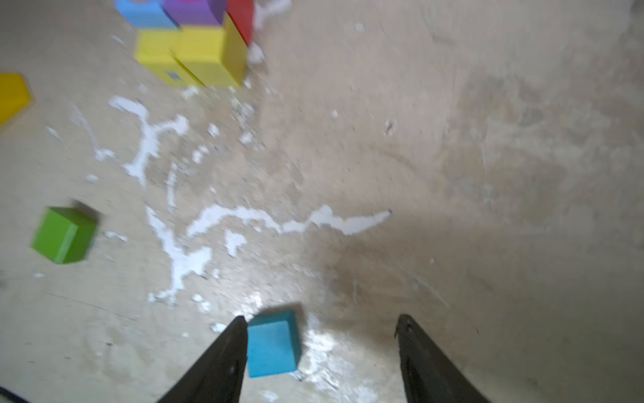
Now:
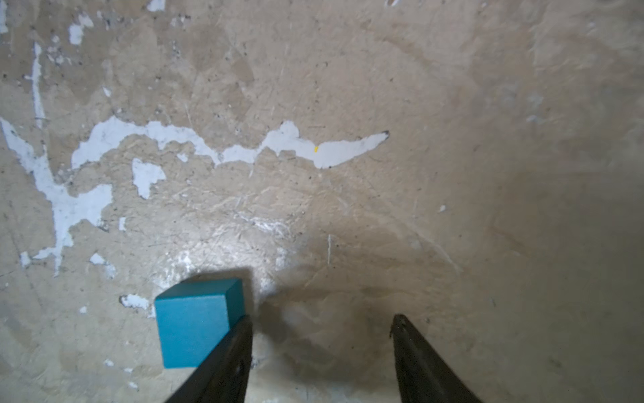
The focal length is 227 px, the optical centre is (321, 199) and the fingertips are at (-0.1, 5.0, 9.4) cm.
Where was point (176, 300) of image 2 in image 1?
[254, 326]
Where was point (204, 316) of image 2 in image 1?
[274, 337]
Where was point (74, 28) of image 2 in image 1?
[196, 153]
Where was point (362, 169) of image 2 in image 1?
[375, 235]
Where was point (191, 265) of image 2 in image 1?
[260, 302]
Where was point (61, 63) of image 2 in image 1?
[187, 174]
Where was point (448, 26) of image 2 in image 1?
[425, 144]
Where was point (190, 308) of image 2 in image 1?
[264, 332]
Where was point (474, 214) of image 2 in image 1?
[455, 265]
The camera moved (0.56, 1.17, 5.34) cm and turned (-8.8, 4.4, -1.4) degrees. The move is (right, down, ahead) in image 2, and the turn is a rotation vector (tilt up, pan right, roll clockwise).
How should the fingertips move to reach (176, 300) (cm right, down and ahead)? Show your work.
Same point in image 1: (254, 326)
Lens distortion: small
Corrected for the turn = (254, 326) rotated by (8.8, -4.4, 1.4) degrees = (237, 284)
Shift in x = 237 − 176 = 61 px
Pixels from centre = 237 − 321 = -84 px
Depth = (focal length × move right − pixels from centre × move ahead) ÷ shift = (227 × 0.56 − (-84) × 5.34) ÷ 61 = (127.12 − (-448.56)) ÷ 61 = 575.68 ÷ 61 = 9.4 cm
Right of the camera ≈ -6.0 cm
Down from the camera ≈ 3.9 cm
Offset = (right, down, depth) − fingertips = (-6.0, 3.9, 9.4) − (-0.1, 5.0, 9.4) = (-5.9, -1.1, 0.0) cm
Between the fingers? no
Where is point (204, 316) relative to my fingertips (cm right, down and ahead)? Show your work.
Same point in image 1: (274, 337)
Lens distortion: small
Corrected for the turn = (274, 337) rotated by (8.8, -4.4, 1.4) degrees = (257, 294)
Shift in x = 257 − 204 = 53 px
Pixels from centre = 257 − 321 = -64 px
Depth = (focal length × move right − pixels from centre × move ahead) ÷ shift = (227 × 0.56 − (-64) × 5.34) ÷ 53 = (127.12 − (-341.76)) ÷ 53 = 468.88 ÷ 53 = 8.8 cm
Right of the camera ≈ -4.6 cm
Down from the camera ≈ 4.3 cm
Offset = (right, down, depth) − fingertips = (-4.6, 4.3, 8.8) − (-0.1, 5.0, 9.4) = (-4.5, -0.7, -0.6) cm
Between the fingers? maybe
